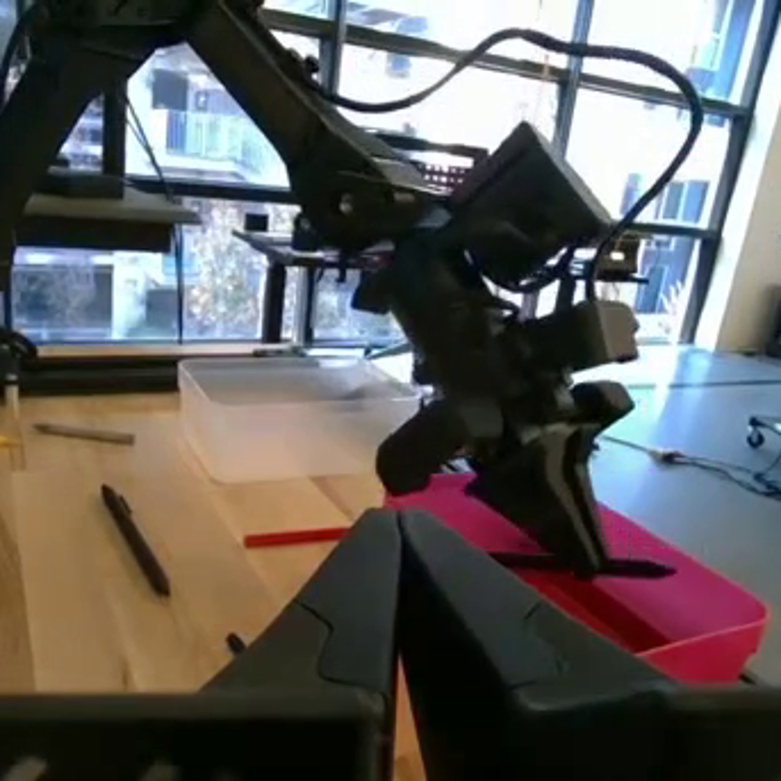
Where is the red stick at (x=306, y=536) relative to my fingertips, in my own frame? Tell me briefly.
=> Shift 0.030 m left, 0.202 m down and 0.347 m forward.
